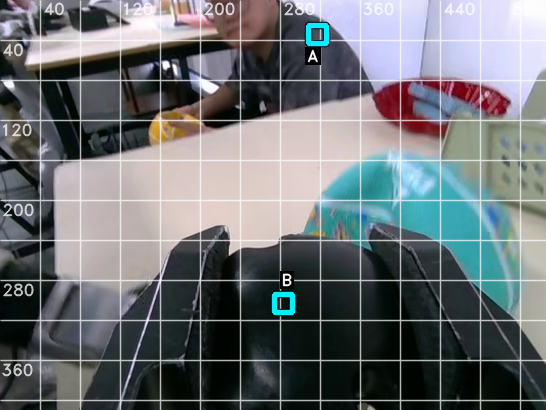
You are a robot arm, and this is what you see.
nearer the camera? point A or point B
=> Point B is in front.
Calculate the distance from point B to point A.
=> About 108.5 centimetres, straight-line.
